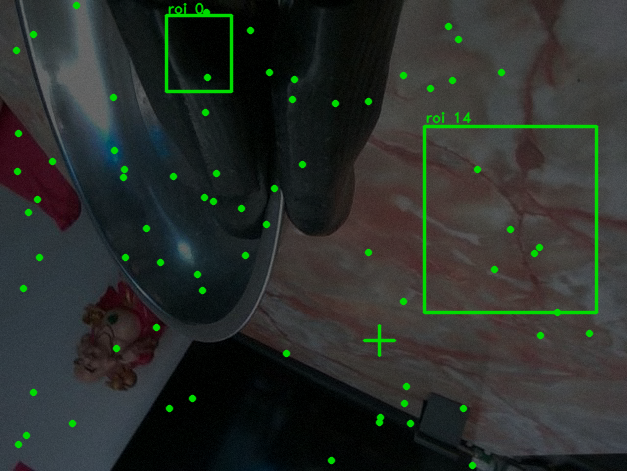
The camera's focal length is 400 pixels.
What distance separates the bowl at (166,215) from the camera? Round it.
About 21 cm.
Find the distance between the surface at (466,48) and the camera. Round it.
About 19 cm.
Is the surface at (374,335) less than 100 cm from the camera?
Yes.
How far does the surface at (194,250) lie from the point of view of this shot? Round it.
About 19 cm.
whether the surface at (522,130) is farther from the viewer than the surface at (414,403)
No.
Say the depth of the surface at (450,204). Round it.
About 28 cm.
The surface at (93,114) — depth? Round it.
About 21 cm.
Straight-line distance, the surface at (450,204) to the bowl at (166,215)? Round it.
About 19 cm.
